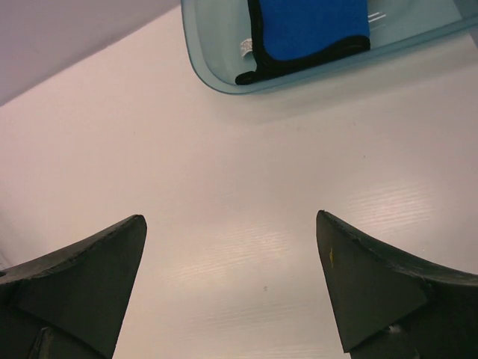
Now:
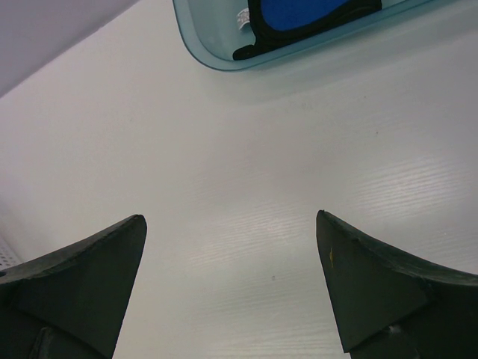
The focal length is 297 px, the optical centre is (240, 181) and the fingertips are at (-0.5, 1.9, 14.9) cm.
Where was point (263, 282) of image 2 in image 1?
[255, 292]
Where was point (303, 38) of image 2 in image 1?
[300, 69]
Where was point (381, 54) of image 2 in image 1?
[369, 86]
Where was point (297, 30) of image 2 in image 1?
[295, 61]
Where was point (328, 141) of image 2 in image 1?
[320, 162]
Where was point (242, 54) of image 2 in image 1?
[244, 79]
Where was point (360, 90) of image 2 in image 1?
[350, 117]
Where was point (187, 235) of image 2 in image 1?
[183, 245]
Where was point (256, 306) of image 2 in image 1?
[248, 316]
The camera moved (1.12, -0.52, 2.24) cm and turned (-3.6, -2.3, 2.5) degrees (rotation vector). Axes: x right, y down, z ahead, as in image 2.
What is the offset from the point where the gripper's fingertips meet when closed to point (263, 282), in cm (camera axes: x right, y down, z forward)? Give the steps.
In image 1: (255, 292)
Lens distortion: small
Corrected for the turn = (255, 292) rotated by (3.6, 2.3, -2.5) degrees = (271, 271)
Parallax in y = 271 - 282 = -11 px
Pixels from centre = 271 - 181 = 90 px
Depth = (focal length × move down - pixels from centre × move ahead) / parallax = (297 × (-0.52) - 90 × 2.24) / (-11) = (-154.44 - 201.6) / (-11) = -356.04 / (-11) = 32.4 cm
Right of the camera = (x - centre x) × depth / focal length = (263 - 240) × 32.4 / 297 = 2.5 cm
Down from the camera = (y - centre y) × depth / focal length = (282 - 181) × 32.4 / 297 = 11.0 cm
Offset = (right, down, depth) - fingertips = (2.5, 11.0, 32.4) - (-0.5, 1.9, 14.9) = (3.0, 9.1, 17.5) cm
Would closing now pinch that exact spot? no
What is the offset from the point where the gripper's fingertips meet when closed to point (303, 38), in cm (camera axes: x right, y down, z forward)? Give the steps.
In image 1: (300, 69)
Lens distortion: small
Corrected for the turn = (300, 69) rotated by (3.6, 2.3, -2.5) degrees = (309, 43)
Parallax in x = 309 - 303 = 6 px, too small to triangulate
Estimated depth ≈ 30.4 cm
Right of the camera ≈ 6.5 cm
Down from the camera ≈ -14.8 cm
Offset = (right, down, depth) - fingertips = (6.5, -14.8, 30.4) - (-0.5, 1.9, 14.9) = (7.0, -16.7, 15.5) cm
Would closing now pinch that exact spot? no
